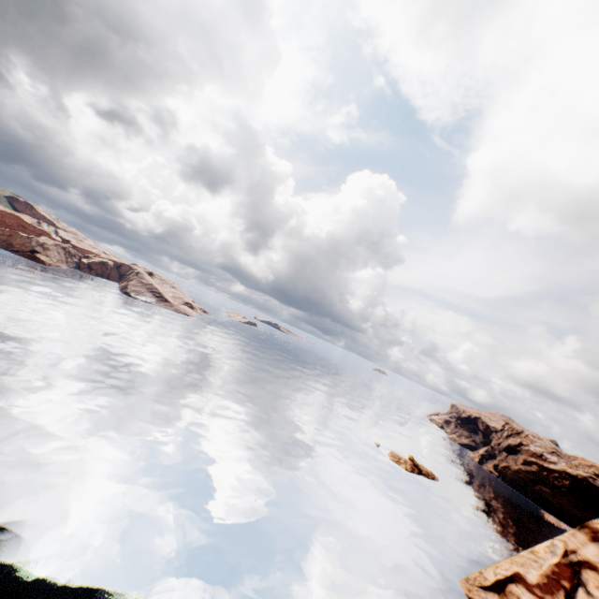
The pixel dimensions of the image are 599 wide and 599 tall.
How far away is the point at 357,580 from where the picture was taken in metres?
26.4

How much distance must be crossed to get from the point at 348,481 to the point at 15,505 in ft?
124

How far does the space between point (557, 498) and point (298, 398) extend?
64.3 m

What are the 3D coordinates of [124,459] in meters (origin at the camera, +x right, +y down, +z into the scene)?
(-16.82, 15.38, 28.86)

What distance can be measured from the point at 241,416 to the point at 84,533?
101 ft

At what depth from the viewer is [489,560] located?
1544 inches

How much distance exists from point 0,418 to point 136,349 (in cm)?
3413

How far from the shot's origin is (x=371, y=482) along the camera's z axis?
1845 inches

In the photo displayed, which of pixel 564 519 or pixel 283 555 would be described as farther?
pixel 564 519

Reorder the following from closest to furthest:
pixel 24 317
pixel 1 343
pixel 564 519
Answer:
1. pixel 1 343
2. pixel 24 317
3. pixel 564 519

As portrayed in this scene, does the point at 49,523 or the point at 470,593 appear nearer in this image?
the point at 49,523

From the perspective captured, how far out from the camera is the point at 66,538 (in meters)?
19.5

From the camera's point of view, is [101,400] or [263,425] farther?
[263,425]

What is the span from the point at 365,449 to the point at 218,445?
113 feet

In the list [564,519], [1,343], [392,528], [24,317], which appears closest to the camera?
[392,528]

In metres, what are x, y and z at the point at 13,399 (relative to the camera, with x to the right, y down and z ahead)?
(-29.03, 10.12, 30.41)

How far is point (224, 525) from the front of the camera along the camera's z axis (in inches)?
1025

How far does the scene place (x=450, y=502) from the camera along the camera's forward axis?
52812mm

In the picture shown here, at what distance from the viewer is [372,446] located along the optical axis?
6406 cm

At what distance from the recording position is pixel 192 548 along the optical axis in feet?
74.0

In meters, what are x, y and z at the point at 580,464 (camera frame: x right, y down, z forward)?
(64.15, 37.68, 68.31)

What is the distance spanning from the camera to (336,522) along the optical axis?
33219 mm

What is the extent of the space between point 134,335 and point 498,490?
94.2 metres
